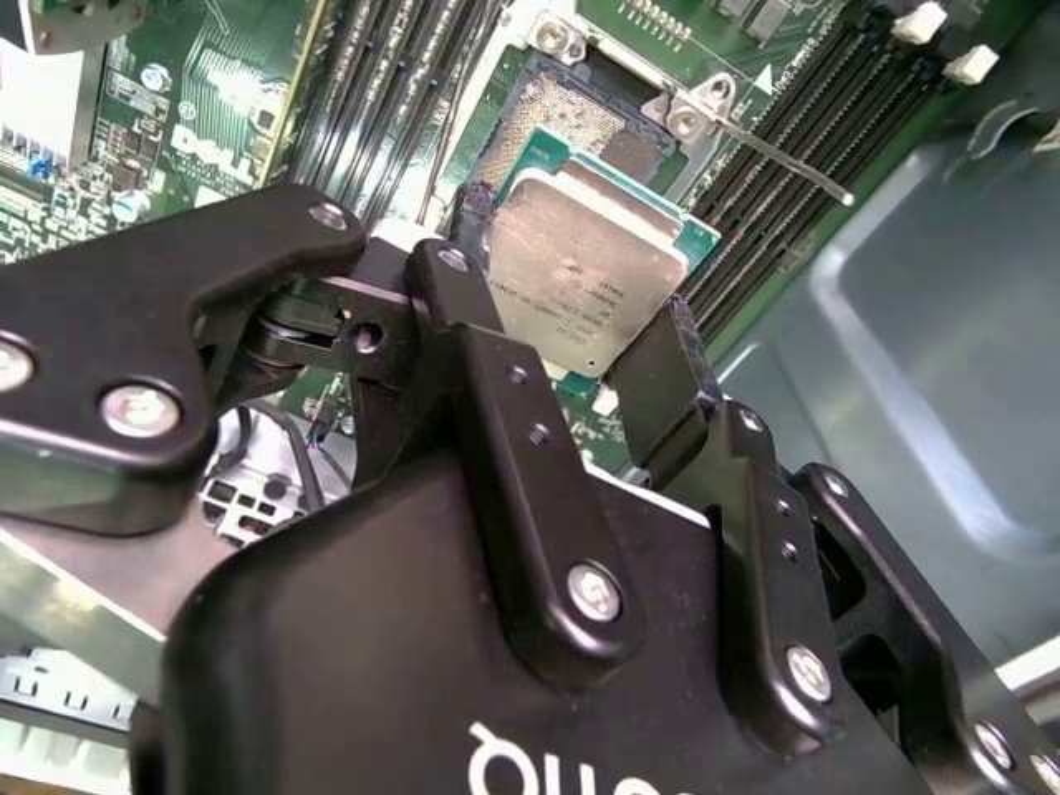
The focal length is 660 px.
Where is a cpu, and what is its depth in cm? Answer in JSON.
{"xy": [583, 267], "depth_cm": 14.5}
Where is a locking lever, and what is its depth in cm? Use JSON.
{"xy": [779, 163], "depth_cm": 20.5}
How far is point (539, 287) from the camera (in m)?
0.15
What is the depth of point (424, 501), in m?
0.07
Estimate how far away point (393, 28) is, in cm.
18.5
